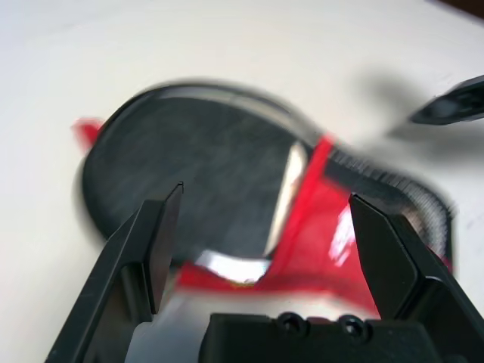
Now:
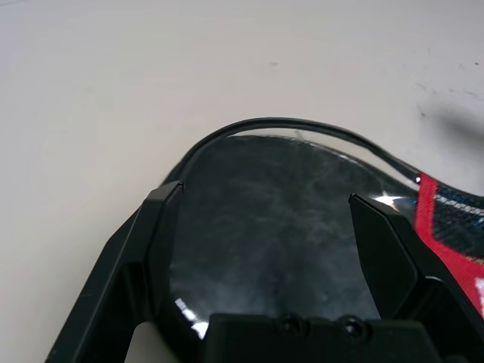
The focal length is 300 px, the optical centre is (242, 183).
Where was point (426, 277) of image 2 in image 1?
on the gripper
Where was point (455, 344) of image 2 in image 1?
on the gripper
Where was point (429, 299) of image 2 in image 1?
on the gripper
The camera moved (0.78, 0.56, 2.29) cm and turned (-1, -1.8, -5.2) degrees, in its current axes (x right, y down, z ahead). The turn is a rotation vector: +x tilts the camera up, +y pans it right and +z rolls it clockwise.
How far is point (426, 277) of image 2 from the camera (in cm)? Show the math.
In image 1: it moves with the camera, so can't triangulate
Depth ≈ 7.7 cm
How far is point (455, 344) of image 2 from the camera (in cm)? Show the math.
In image 1: it moves with the camera, so can't triangulate
Depth ≈ 7.1 cm
